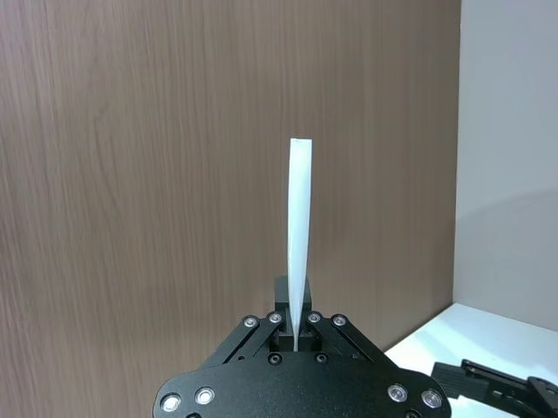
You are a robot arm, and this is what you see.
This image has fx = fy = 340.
(1) Judging from the image, how far is the straw at pixel column 301, row 235 from the spot at column 189, row 299?
Solution: about 22.8 centimetres
(2) Judging from the image, how far is the spot at column 18, row 128 from the spot at column 220, row 26?
Solution: about 19.4 centimetres
(3) Judging from the image, how far is the spot at column 451, row 263 from the spot at column 286, row 120?
Solution: about 52.2 centimetres
(4) Judging from the image, how far is the spot at column 455, row 263 from the spot at column 249, row 16?
Solution: about 63.0 centimetres
(5) Is it more than 19 centimetres from the camera to the spot at column 249, row 16?
Solution: yes
(6) Distance of the spot at column 455, row 263 from the lens?
Solution: about 71.8 centimetres
(7) Which is the closer of the two, the spot at column 18, row 128 or the straw at pixel column 301, row 235?
Solution: the straw at pixel column 301, row 235
(8) Which is nearest the camera out of the spot at column 451, row 263 and the spot at column 286, row 120?
Solution: the spot at column 286, row 120
